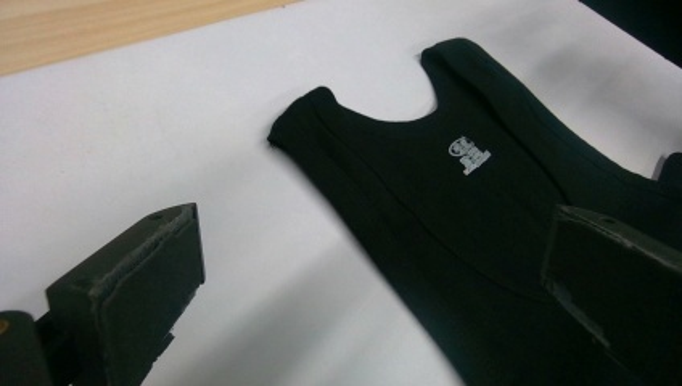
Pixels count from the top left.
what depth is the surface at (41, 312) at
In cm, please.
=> Estimated at 12.5 centimeters.
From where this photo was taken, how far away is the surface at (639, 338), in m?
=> About 0.065 meters from the camera.
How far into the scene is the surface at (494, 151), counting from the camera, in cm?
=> Its depth is about 23.8 centimeters.
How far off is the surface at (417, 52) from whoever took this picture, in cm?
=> That's 28.4 centimeters.
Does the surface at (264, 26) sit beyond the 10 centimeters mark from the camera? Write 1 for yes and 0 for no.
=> 1
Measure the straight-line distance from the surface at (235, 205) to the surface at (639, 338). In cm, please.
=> 15.0 centimeters
